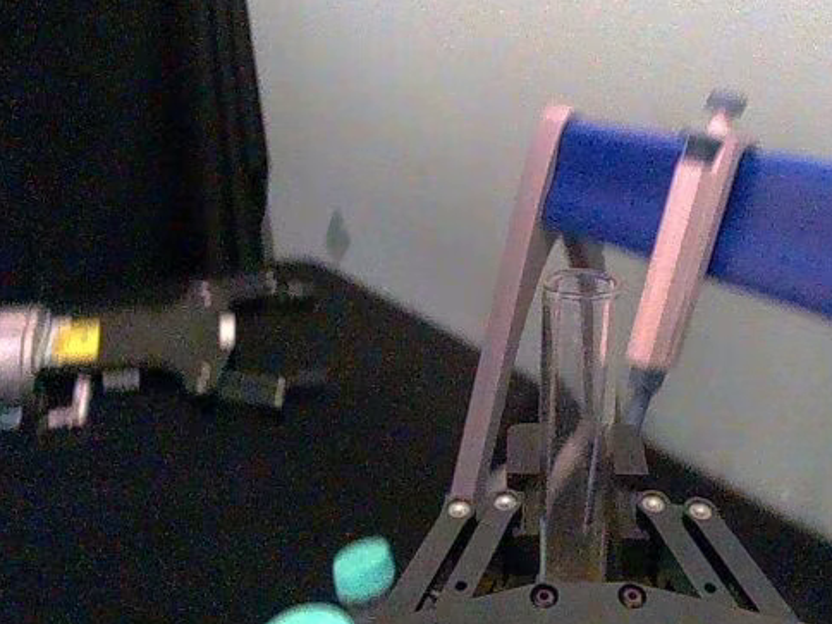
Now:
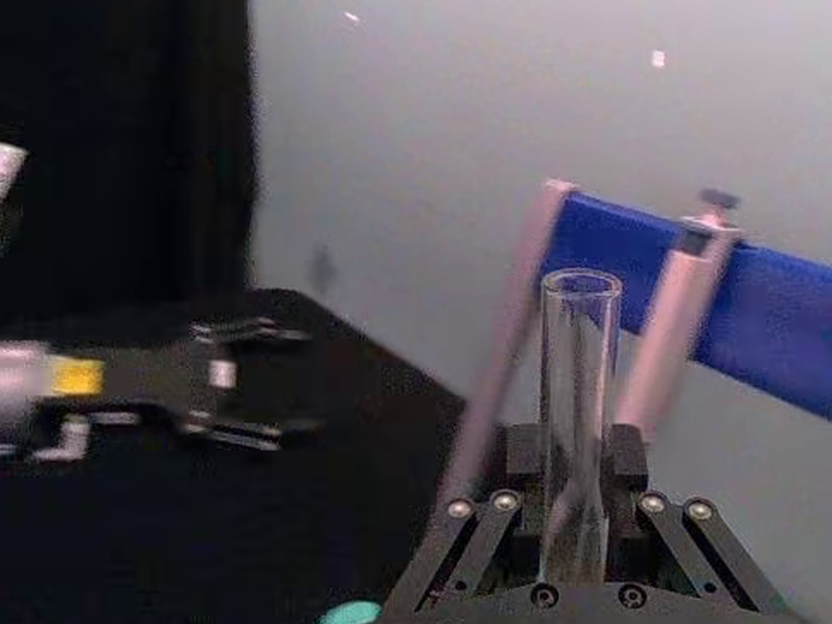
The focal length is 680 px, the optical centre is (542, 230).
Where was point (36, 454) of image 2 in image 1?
[43, 420]
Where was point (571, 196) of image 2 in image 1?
[574, 120]
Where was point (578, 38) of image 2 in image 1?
out of view
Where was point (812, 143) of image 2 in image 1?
[825, 46]
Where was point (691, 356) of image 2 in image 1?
[703, 274]
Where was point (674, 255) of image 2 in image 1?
[682, 170]
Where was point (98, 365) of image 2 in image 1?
[100, 326]
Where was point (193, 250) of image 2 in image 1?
[209, 227]
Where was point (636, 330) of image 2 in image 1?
[648, 255]
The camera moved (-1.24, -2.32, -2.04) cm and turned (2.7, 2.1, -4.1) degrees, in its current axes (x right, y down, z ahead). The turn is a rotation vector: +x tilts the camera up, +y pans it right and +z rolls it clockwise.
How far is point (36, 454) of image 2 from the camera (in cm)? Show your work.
Same point in image 1: (43, 420)
Lens distortion: small
Without the rotation = (43, 420) rotated by (-2.7, -2.1, 4.1) degrees = (-18, 422)
Disparity in x = -18 - 36 = -54 px
Pixels from centre = -18 - 542 = -560 px
Depth = (focal length * move right - pixels from centre * move ahead) / disparity = (680 * (-1.24) - (-560) * (-2.04)) / (-54) = (-843.2 - 1142.4) / (-54) = -1985.6 / (-54) = 36.8 cm
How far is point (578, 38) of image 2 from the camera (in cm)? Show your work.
Same point in image 1: out of view, so can't triangulate
Estimated depth ≈ 55.8 cm
